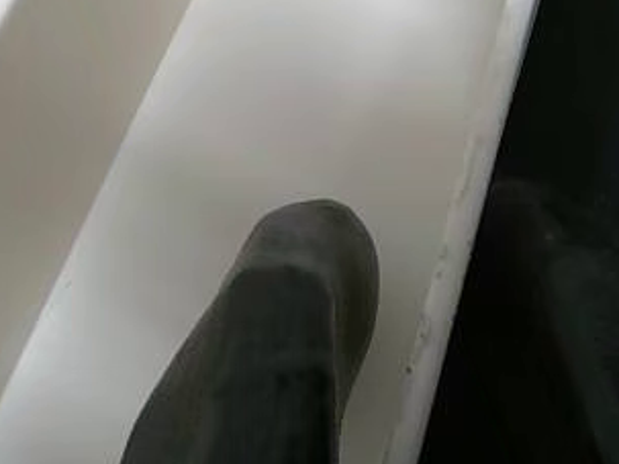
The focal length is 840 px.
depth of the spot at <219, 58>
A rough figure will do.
approx. 6 in

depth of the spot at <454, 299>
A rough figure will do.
approx. 3 in

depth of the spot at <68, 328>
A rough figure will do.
approx. 5 in

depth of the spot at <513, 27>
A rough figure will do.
approx. 3 in

